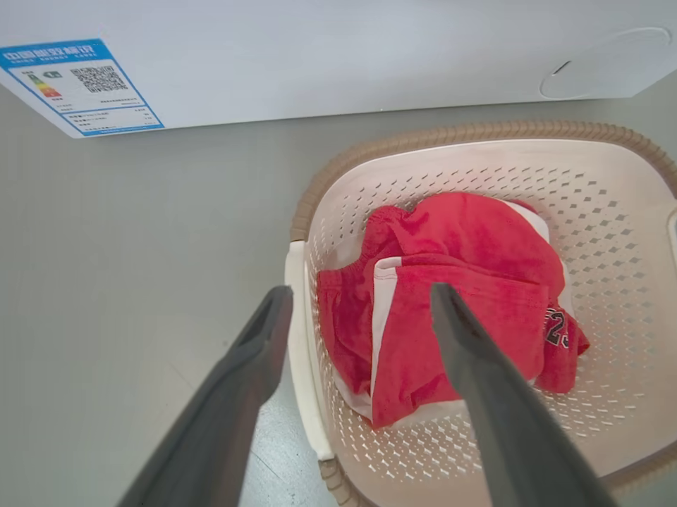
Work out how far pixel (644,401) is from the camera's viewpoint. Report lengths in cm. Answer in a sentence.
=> Measured from the camera, pixel (644,401) is 25.3 cm away.
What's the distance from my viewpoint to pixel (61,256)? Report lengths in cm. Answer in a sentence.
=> Pixel (61,256) is at a depth of 35.1 cm.
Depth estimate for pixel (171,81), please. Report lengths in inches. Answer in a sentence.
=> Pixel (171,81) is at a depth of 10.7 in.
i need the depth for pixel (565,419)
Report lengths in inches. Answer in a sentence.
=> Seen from the camera, pixel (565,419) lies at a depth of 10.9 in.
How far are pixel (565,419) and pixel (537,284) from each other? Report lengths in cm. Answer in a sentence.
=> Pixel (565,419) and pixel (537,284) are 11.8 cm apart.
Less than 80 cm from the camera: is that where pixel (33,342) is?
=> yes
